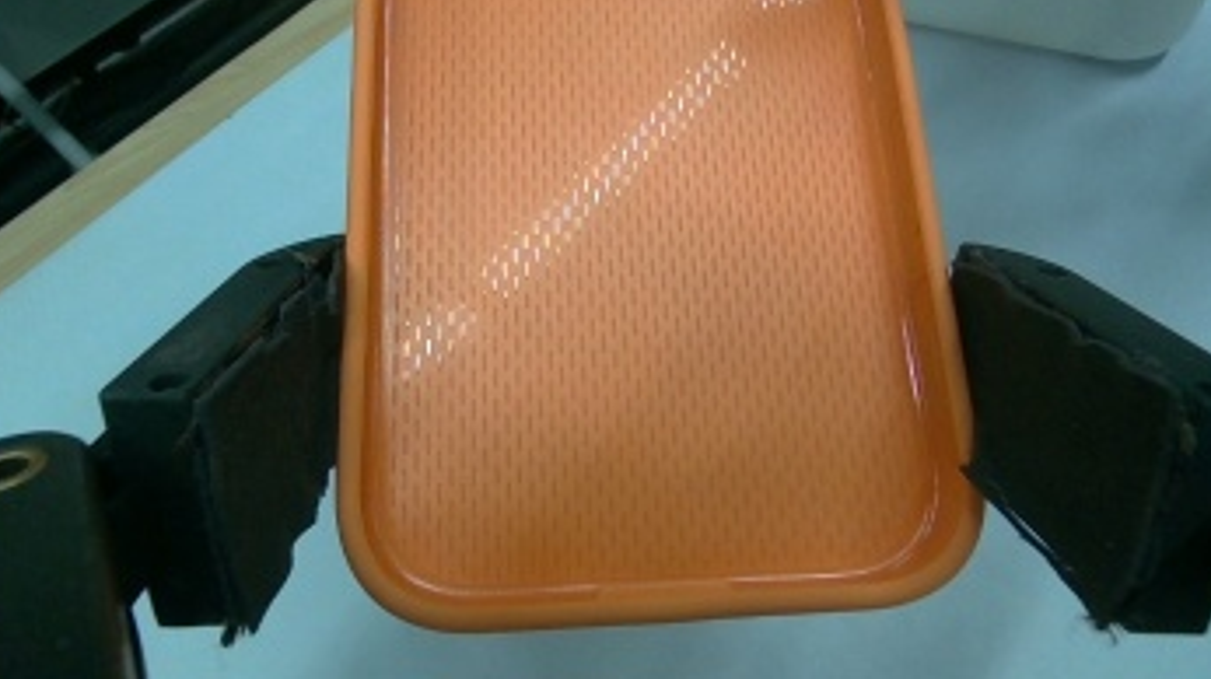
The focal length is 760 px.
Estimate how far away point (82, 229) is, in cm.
38.8
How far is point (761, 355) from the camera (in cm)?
9.2
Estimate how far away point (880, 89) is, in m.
0.098
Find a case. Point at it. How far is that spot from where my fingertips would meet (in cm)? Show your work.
Where the fingertips would meet: at (642, 310), depth ≈ 11.4 cm
Case: at (642, 239), depth ≈ 9.6 cm
Forward = object depth - fingertip depth = 9.6 - 11.4 = -1.8 cm
Right of the fingertips ≈ -0.1 cm
Down from the fingertips ≈ -1.0 cm
Straight-line distance = √(forward² + right² + down²) = √((-1.8)² + (-0.1)² + (-1.0)²) = 2.1 cm
